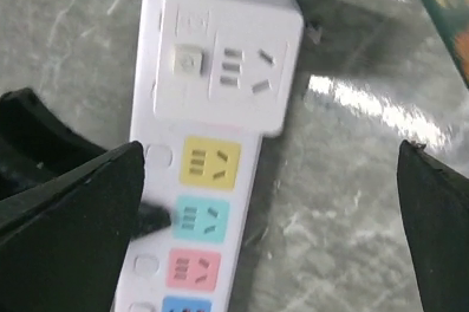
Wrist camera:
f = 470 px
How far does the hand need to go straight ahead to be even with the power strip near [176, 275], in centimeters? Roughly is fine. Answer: roughly 2 centimeters
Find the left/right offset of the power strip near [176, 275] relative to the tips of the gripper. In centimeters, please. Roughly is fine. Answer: left 7 centimeters
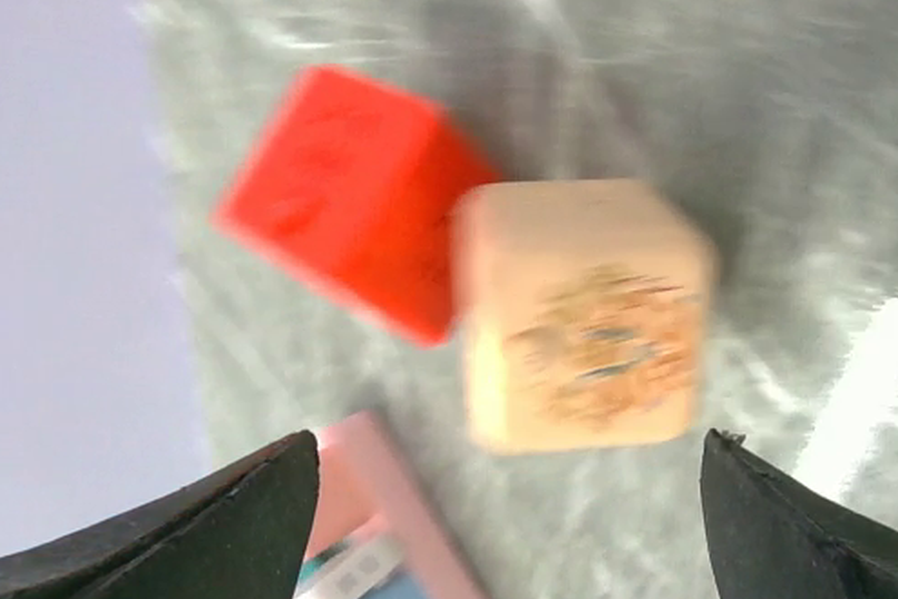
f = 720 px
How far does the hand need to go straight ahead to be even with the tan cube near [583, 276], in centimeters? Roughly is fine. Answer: roughly 4 centimeters
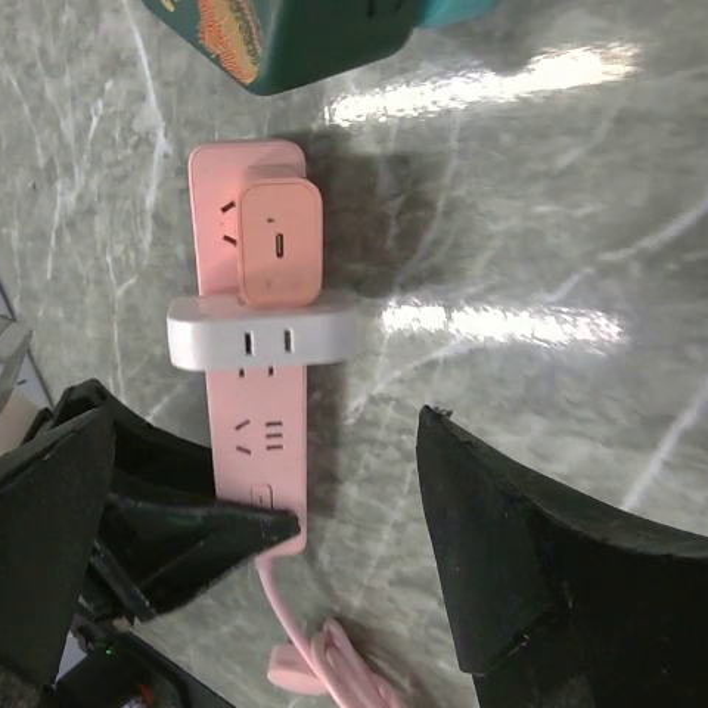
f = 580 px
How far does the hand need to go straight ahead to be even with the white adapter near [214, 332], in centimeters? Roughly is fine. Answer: roughly 4 centimeters
